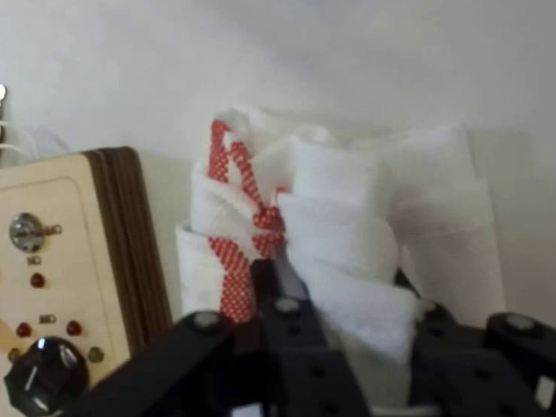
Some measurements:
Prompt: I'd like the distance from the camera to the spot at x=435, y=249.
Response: about 166 mm

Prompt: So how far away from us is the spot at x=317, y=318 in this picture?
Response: about 128 mm

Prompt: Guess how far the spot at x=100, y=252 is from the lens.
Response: about 180 mm

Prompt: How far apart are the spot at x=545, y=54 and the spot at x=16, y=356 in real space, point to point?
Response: about 197 mm

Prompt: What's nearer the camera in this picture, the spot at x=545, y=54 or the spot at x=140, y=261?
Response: the spot at x=545, y=54

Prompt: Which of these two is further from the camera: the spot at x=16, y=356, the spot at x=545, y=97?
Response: the spot at x=16, y=356

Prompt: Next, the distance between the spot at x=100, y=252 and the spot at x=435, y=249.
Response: about 105 mm

